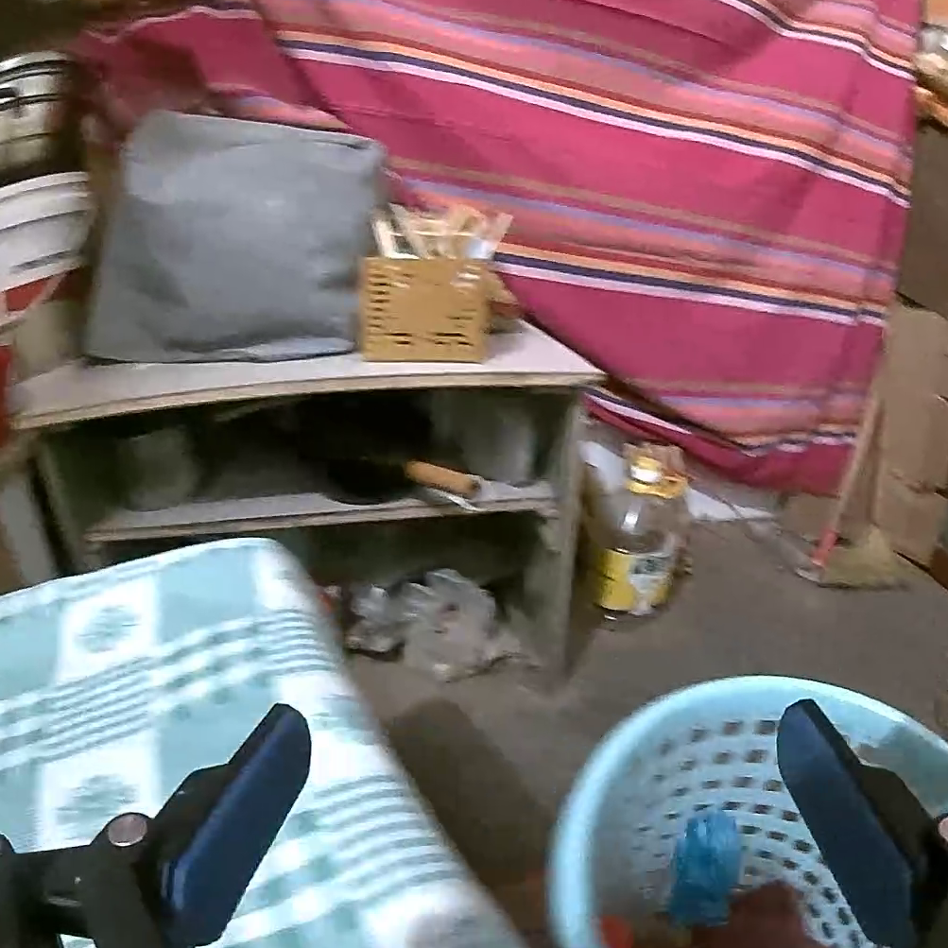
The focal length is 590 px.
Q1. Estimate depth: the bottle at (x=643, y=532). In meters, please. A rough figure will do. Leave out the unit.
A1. 1.07

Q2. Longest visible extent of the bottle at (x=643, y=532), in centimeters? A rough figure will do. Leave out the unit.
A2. 32

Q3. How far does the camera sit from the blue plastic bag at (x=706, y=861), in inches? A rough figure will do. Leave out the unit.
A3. 12

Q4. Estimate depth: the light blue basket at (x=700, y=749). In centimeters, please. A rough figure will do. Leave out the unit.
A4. 31

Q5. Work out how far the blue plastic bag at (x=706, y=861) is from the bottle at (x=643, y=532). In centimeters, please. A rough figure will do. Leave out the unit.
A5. 81

